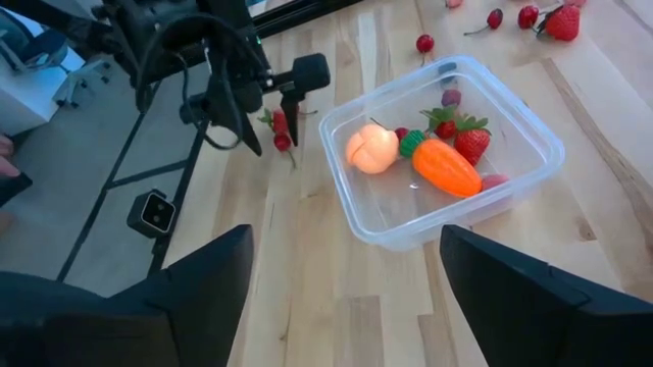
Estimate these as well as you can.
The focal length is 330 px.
Q: If the wrist camera were rolled a half turn about its viewing axis before the shot, which side of the strawberry at 472,138 would the round peach-coloured fruit at 372,146 appear on, left or right?
Options: left | right
A: right
Q: Would panning the wrist camera slightly right bring the strawberry at 472,138 nearer the image centre?
Options: no | yes
A: yes
